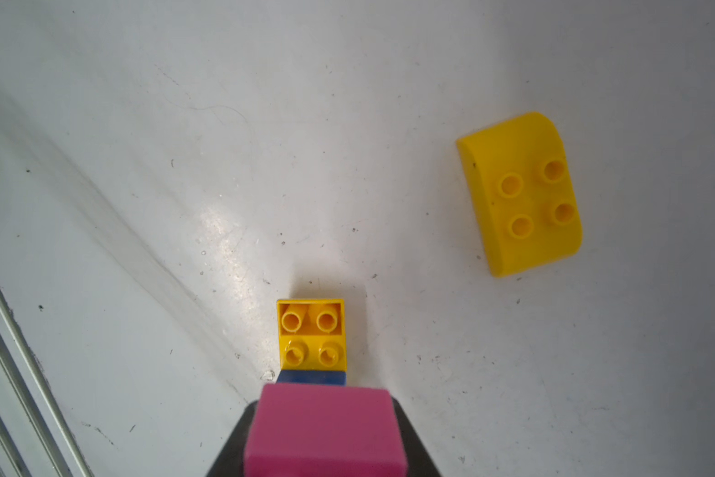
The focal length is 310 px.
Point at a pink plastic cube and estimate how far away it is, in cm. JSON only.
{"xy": [324, 451], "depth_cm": 6.3}
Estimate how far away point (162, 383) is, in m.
0.177
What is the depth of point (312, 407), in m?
0.072
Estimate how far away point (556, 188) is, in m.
0.123
